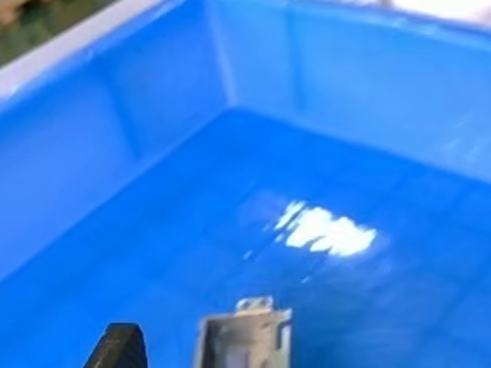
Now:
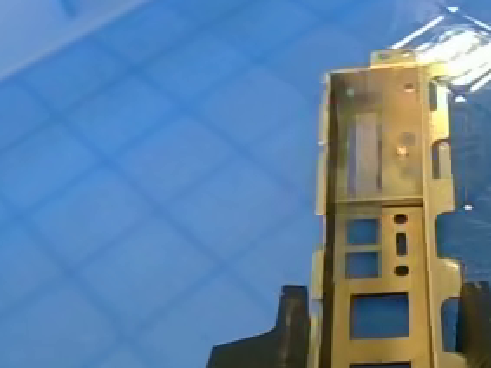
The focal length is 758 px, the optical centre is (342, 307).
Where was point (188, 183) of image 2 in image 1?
out of view
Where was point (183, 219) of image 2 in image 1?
out of view
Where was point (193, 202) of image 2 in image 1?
out of view
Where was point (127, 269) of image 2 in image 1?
out of view
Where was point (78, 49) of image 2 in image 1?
out of view
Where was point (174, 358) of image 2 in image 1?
out of view
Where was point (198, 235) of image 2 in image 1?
out of view
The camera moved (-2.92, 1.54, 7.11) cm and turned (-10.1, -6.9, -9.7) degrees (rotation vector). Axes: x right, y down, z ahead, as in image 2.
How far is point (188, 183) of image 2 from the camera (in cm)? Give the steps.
In image 1: out of view, so can't triangulate
Depth ≈ 22.7 cm
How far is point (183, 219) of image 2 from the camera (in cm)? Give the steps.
In image 1: out of view, so can't triangulate
Depth ≈ 21.8 cm
